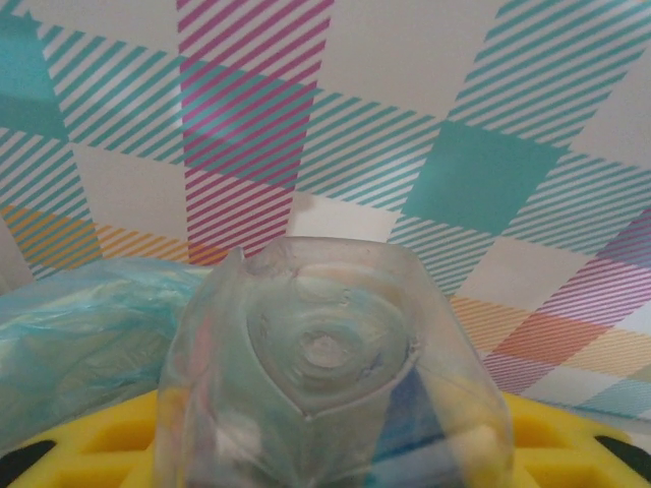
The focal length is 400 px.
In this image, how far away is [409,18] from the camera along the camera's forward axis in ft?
0.72

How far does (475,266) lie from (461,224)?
58 millimetres

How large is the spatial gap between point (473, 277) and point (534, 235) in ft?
0.22

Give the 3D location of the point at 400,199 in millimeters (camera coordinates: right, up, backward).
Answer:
(63, 36, -315)

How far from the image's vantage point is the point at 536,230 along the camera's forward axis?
32.5 cm

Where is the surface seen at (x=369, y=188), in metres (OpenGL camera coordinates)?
(0.039, 0.044, -0.310)

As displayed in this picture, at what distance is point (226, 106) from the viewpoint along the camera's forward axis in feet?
0.89

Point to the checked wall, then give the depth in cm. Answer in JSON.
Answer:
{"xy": [488, 173], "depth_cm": 29.0}

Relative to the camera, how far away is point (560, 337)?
0.43m

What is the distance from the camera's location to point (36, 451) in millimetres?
60

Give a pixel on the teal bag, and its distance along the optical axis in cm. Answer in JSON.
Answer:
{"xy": [82, 325], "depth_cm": 15.5}

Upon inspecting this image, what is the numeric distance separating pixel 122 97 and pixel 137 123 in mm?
20

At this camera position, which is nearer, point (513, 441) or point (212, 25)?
point (513, 441)

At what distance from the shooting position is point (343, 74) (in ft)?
0.81

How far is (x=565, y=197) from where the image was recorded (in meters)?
0.30

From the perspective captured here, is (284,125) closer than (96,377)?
No

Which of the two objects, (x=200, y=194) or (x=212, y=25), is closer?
(x=212, y=25)

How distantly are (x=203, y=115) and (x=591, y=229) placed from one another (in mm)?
312

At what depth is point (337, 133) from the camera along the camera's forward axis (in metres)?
0.28
